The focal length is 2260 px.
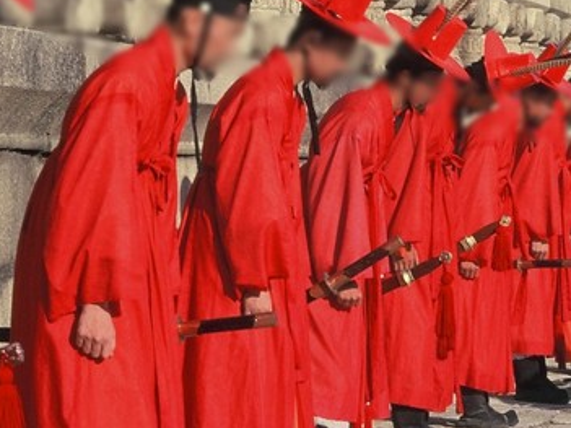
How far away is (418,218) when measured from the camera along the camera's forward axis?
9515 mm

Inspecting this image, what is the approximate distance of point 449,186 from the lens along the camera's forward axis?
10.2 m

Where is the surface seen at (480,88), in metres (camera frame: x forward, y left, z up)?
(9.78, -0.85, 0.54)

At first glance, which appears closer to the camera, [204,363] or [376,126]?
[204,363]

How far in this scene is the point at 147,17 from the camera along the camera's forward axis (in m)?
3.60

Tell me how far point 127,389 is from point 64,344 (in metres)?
0.21

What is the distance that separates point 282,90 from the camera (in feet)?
23.5

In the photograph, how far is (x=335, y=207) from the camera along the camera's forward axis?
8847 millimetres

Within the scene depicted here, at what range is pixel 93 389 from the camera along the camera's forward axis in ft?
19.8

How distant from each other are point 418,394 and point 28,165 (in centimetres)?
260

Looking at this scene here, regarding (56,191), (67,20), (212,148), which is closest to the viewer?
(67,20)

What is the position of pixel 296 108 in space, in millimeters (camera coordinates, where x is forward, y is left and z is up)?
(7327, -37, 342)

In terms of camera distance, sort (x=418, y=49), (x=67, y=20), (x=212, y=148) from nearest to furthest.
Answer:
(x=67, y=20) < (x=212, y=148) < (x=418, y=49)

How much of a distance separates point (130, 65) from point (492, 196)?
482 centimetres

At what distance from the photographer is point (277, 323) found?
7111 millimetres

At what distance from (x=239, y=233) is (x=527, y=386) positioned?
18.4ft

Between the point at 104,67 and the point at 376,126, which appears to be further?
the point at 376,126

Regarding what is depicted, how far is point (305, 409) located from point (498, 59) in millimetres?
3733

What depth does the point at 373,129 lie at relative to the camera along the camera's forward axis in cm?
902

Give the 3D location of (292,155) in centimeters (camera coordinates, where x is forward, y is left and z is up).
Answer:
(727, -2, 19)

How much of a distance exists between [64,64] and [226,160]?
3.31ft

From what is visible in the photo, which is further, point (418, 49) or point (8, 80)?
point (418, 49)

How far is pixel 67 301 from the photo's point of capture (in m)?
5.99
